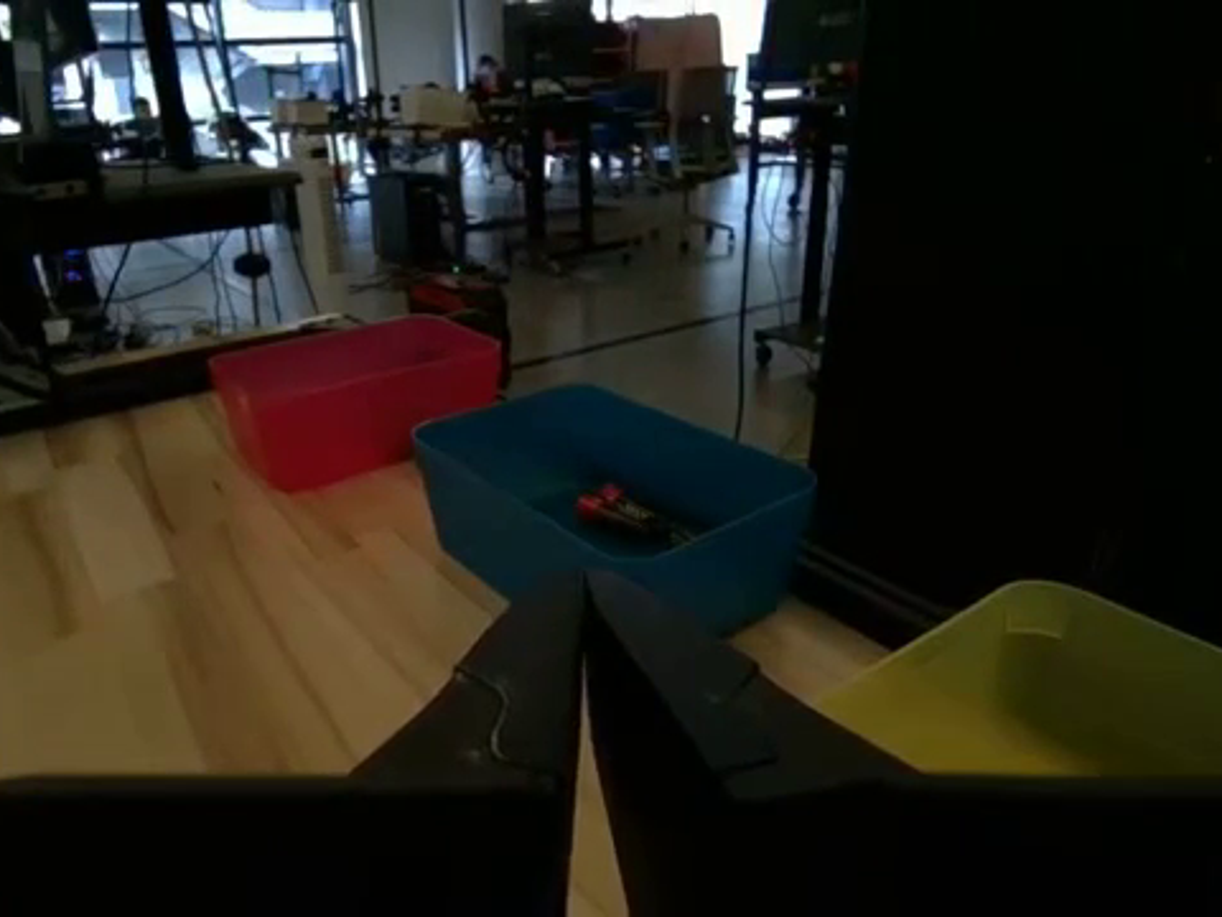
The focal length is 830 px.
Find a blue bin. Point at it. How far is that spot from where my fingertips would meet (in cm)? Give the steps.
Where the fingertips would meet: pixel (579, 602), depth ≈ 10.9 cm
Blue bin: pixel (510, 457), depth ≈ 49.2 cm
Ahead = object depth - fingertip depth = 49.2 - 10.9 = 38.3 cm
Right of the fingertips ≈ -0.4 cm
Down from the fingertips ≈ -2.1 cm
Straight-line distance = sqrt(ahead^2 + right^2 + down^2) = sqrt(38.3^2 + (-0.4)^2 + (-2.1)^2) = 38.4 cm
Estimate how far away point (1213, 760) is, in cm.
26.6
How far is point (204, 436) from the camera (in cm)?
63.8
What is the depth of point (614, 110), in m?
4.350
